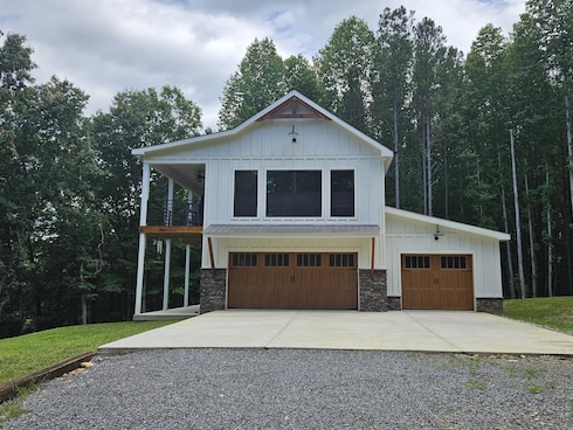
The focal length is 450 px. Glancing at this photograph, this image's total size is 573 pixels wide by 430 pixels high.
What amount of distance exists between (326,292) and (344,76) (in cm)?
1690

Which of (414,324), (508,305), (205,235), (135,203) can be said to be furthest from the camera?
(135,203)

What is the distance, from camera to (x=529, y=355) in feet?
19.8

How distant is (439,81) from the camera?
22.7 m

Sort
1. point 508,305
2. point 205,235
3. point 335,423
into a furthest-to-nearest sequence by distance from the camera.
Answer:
point 508,305 → point 205,235 → point 335,423

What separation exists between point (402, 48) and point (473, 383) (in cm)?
2086

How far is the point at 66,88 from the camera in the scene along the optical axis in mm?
20737

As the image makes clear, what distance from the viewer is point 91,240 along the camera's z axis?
22.6 metres

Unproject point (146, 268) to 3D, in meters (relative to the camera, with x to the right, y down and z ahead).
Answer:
(-6.99, 2.67, 23.26)

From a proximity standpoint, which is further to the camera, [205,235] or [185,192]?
[185,192]

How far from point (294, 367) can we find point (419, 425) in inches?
87.0

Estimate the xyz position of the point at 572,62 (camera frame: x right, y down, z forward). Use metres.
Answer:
(12.09, -6.46, 18.44)

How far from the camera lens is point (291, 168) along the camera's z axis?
45.5 ft

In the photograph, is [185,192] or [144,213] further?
[185,192]

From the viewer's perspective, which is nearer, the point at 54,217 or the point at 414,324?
the point at 414,324

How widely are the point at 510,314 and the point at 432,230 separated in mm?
3484

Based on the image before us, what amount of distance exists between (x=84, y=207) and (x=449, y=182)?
1883 centimetres

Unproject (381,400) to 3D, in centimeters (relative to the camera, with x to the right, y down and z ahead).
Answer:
(86, 167, 405)

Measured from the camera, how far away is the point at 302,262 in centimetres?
1379

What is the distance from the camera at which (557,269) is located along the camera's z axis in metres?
23.7

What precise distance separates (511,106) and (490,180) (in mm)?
4114

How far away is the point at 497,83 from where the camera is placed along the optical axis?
874 inches

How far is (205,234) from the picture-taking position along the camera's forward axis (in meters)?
13.3
